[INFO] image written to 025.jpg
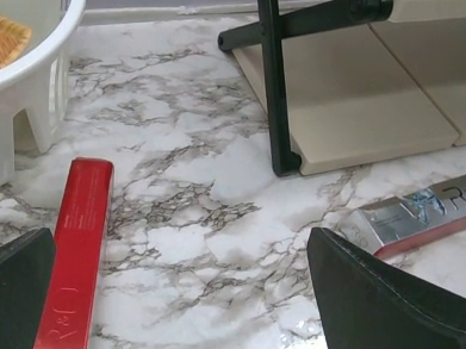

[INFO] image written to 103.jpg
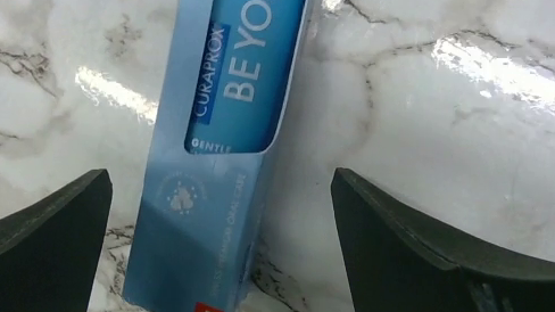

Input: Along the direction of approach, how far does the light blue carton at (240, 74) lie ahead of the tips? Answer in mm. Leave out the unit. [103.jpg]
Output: 11
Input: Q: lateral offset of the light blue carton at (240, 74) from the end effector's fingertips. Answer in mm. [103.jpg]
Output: right: 7
